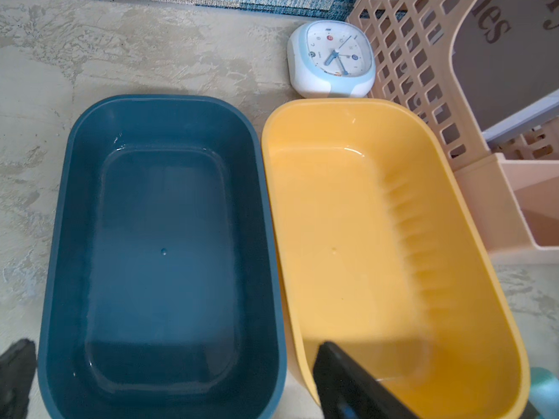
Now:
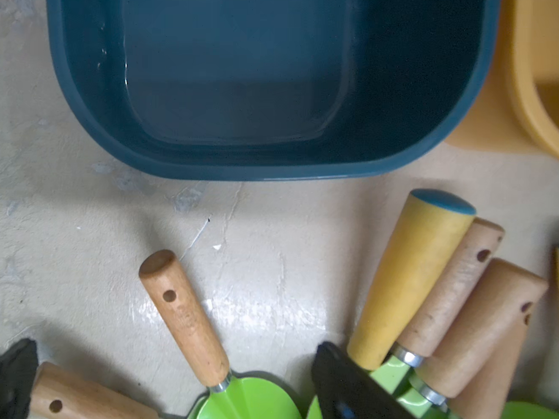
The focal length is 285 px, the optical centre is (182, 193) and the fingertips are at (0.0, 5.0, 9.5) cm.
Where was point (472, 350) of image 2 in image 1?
out of view
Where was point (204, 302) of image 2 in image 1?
out of view
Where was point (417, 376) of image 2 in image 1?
out of view
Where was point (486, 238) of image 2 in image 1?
out of view
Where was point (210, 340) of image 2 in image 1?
out of view
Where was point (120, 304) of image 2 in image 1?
out of view
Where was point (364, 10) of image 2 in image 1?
[241, 300]
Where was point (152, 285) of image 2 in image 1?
out of view
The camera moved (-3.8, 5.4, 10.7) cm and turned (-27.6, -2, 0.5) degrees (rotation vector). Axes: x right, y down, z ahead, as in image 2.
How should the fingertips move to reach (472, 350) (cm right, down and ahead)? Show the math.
Match in image 1: out of view, so can't triangulate
Depth ≈ 15.5 cm
Right of the camera ≈ 15.9 cm
Down from the camera ≈ 8.0 cm
From the fingertips = (right, down, depth) - fingertips = (15.9, 8.0, 15.5) - (0.0, 5.0, 9.5) = (15.9, 3.0, 6.0) cm
Between the fingers? no
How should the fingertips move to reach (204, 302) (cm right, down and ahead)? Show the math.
Match in image 1: out of view, so can't triangulate
Depth ≈ 18.2 cm
Right of the camera ≈ 1.4 cm
Down from the camera ≈ 6.5 cm
From the fingertips = (right, down, depth) - fingertips = (1.4, 6.5, 18.2) - (0.0, 5.0, 9.5) = (1.4, 1.5, 8.7) cm
Between the fingers? no
